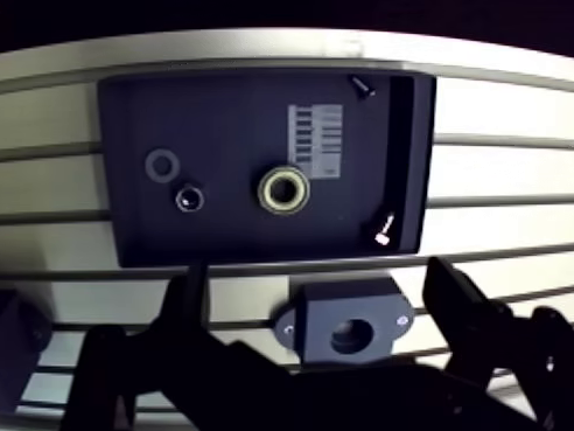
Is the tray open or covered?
Open, with no cover
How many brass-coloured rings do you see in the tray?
There is one brass-coloured ring in the tray.
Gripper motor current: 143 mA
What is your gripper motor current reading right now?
143 mA
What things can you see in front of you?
I can see a dark tray holding a washer, a nut, a brass-coloured ring and two screws, plus dark housing blocks on a slatted surface.
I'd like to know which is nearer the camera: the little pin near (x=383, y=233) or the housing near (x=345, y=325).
The little pin
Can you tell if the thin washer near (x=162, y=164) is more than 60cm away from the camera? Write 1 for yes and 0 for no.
0
